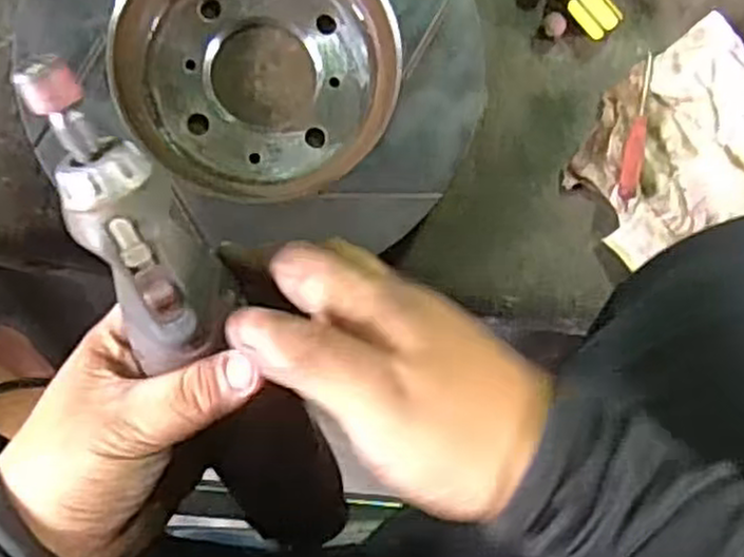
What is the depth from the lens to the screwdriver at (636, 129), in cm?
50.0
